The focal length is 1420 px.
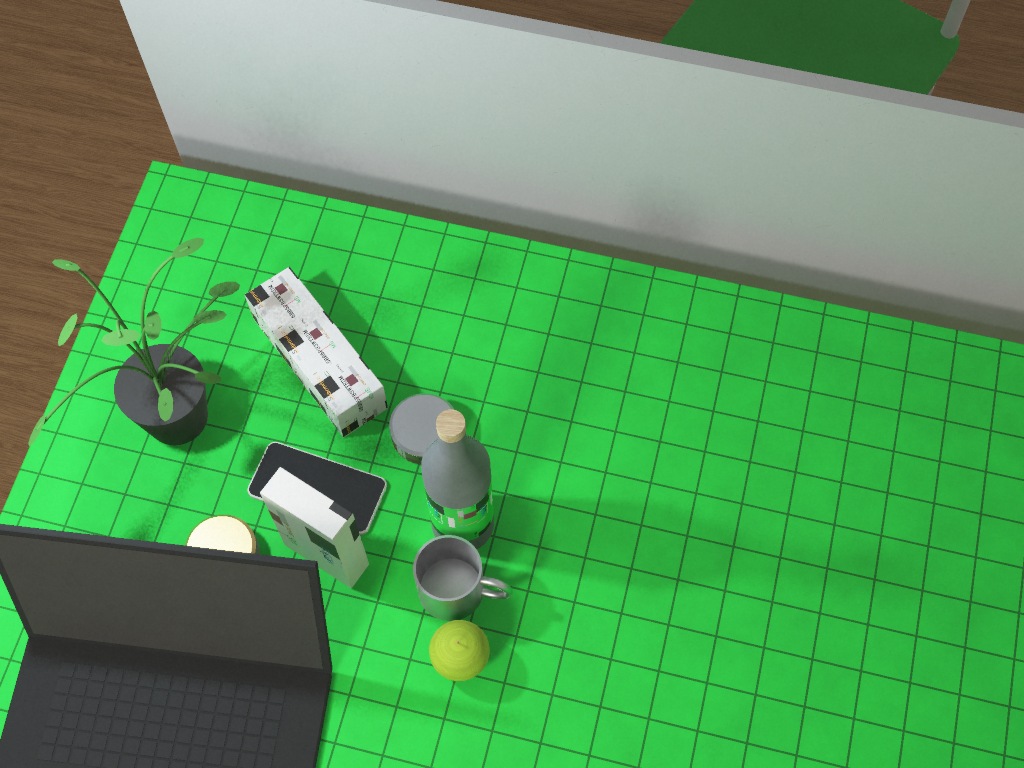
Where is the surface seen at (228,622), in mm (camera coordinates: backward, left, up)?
(-1576, 314, -265)

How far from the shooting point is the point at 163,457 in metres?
1.76

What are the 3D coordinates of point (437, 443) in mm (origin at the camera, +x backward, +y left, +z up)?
(-1521, 80, -64)

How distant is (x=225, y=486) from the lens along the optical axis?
5.735 ft

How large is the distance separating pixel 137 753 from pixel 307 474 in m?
0.38

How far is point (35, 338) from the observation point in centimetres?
279.1

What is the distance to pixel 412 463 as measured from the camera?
175.9cm

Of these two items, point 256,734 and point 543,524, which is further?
point 543,524

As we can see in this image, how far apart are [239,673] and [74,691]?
0.619 ft

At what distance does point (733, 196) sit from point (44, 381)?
152.8cm

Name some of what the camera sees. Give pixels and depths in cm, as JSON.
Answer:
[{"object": "bottle", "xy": [458, 482], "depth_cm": 152.5}, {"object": "laptop", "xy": [162, 655], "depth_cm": 164.6}]

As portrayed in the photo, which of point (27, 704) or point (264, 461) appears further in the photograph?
point (264, 461)

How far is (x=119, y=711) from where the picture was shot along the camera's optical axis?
161.8 centimetres

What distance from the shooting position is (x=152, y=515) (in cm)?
173.3

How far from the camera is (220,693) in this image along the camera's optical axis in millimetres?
1626

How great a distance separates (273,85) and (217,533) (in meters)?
0.59

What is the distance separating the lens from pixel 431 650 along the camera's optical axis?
1.61 m

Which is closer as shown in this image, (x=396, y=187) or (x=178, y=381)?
(x=178, y=381)
